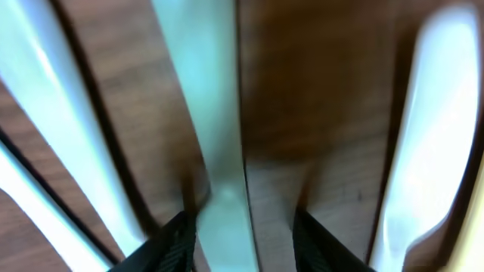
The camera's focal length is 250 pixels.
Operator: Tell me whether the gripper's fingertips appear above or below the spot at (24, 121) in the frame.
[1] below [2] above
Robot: [1] below
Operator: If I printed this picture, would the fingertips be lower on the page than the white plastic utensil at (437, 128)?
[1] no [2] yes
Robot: [2] yes
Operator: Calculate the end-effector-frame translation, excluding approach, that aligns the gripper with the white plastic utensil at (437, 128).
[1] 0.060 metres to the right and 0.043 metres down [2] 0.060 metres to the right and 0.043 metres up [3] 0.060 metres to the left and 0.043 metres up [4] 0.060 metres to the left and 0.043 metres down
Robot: [2] 0.060 metres to the right and 0.043 metres up
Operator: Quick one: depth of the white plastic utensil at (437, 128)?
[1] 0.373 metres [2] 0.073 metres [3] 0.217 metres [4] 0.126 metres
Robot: [2] 0.073 metres
